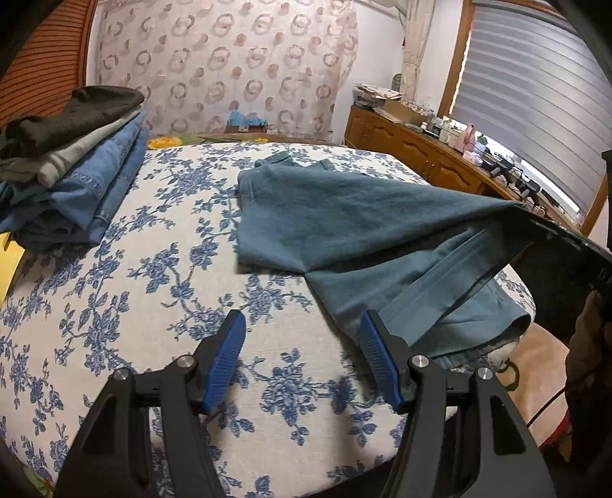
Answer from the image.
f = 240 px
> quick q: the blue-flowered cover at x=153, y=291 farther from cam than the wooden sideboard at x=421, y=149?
Nope
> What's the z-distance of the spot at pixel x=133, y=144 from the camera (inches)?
Maybe 10 inches.
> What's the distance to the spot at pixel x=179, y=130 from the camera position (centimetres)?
Its depth is about 162 centimetres.
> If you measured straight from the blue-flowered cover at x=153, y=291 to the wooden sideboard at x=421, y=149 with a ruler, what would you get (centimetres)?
Roughly 168 centimetres.
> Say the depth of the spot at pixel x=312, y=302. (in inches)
That's 7 inches.
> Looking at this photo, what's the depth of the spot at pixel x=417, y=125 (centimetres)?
Estimated at 149 centimetres.
